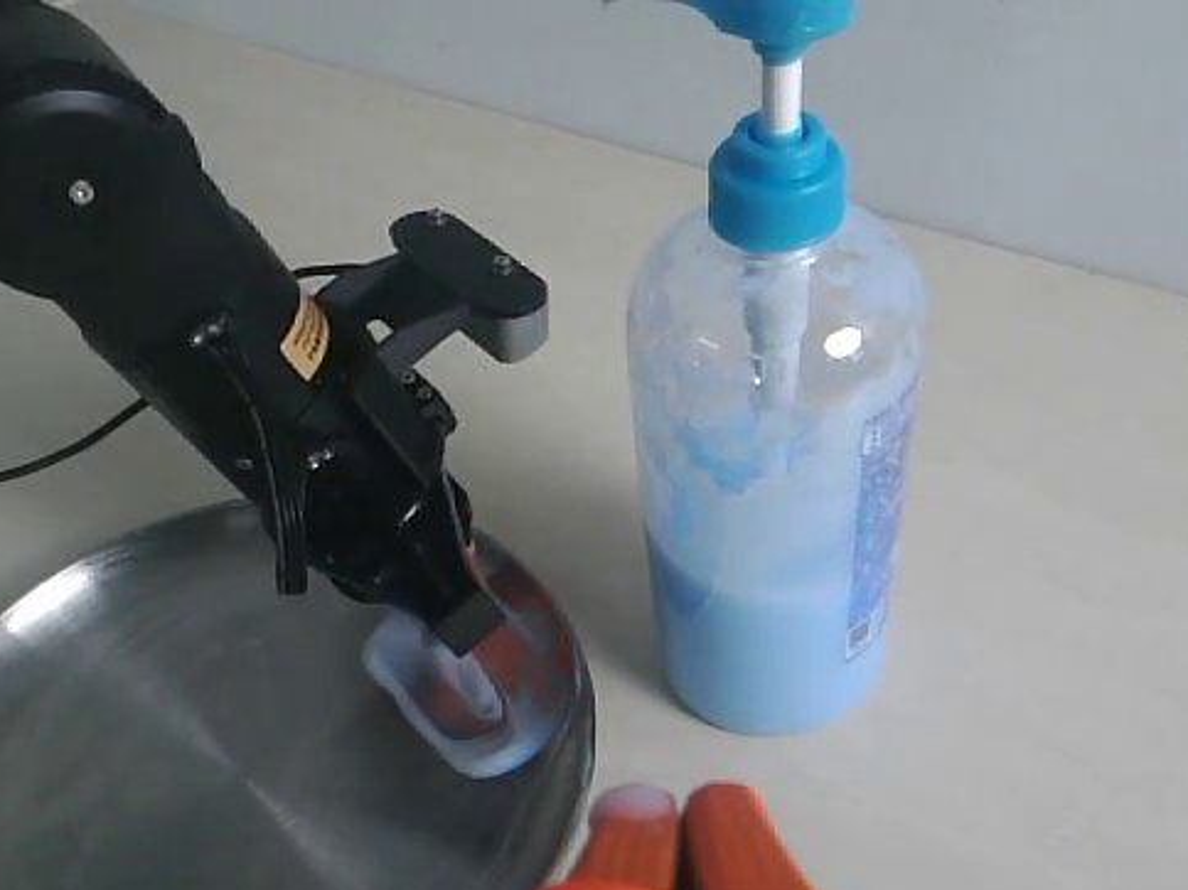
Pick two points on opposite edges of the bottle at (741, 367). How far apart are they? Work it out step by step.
Physical size ≈ 8.6 cm
Edge pixels: (628, 367), (921, 367)
Apparent size = 921 - 628 = 293 px
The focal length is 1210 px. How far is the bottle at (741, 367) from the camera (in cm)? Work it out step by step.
Distance from the camera = focal length * physical size / apparent size = 1210 * 8.6 / 293 = 35.5 cm
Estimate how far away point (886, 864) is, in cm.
41.7
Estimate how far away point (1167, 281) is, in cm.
61.8
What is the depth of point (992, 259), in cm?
64.5
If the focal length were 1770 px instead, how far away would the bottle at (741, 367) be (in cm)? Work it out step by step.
Distance from the camera = focal length * physical size / apparent size = 1770 * 8.6 / 293 = 52.0 cm
